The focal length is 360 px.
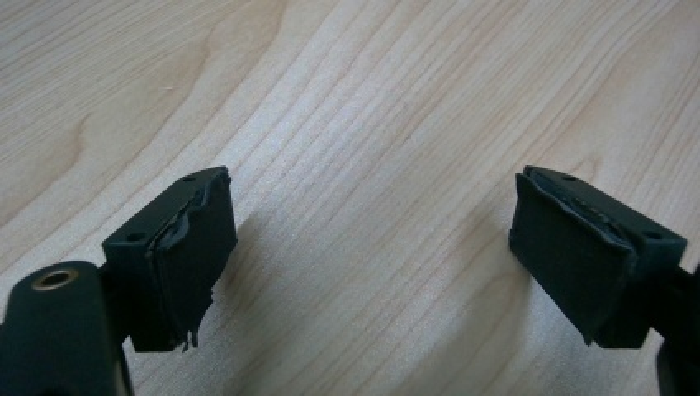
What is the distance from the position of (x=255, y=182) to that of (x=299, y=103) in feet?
0.105

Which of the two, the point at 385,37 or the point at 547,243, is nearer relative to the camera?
the point at 547,243

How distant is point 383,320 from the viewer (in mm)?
92

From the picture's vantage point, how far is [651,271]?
0.059 meters

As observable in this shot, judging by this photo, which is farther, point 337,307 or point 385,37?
point 385,37

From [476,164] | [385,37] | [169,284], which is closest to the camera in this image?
[169,284]

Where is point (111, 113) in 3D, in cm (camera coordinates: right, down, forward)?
(-7.9, -2.8, 11.8)

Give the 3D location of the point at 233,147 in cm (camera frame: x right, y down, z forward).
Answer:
(-3.6, -1.6, 11.3)

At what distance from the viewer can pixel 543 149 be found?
0.113 metres

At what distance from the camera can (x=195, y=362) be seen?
0.088 m

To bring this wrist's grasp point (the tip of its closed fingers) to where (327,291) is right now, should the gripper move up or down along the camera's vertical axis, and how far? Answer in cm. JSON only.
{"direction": "down", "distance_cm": 1.8}

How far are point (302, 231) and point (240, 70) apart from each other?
0.065 m

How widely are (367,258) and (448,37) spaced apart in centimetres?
9.0

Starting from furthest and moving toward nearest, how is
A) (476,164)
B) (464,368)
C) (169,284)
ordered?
(476,164)
(464,368)
(169,284)

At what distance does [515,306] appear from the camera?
9.3 cm

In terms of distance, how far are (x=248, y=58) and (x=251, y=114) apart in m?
0.025

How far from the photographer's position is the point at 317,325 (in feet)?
0.299

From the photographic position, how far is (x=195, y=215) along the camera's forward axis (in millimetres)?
71

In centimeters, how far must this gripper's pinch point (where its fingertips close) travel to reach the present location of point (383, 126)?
3.0

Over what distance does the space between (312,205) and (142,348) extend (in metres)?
0.055

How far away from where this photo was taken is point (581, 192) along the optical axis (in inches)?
2.97

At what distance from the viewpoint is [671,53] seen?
0.428 feet

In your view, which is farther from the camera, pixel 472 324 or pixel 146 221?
pixel 472 324

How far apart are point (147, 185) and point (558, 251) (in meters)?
0.111

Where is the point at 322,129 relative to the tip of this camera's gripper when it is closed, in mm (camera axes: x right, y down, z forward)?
(-19, -29, 3)

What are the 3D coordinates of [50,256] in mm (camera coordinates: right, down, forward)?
(-82, 16, 98)

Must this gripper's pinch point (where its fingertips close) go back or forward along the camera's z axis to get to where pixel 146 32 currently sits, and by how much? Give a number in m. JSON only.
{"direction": "forward", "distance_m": 0.021}
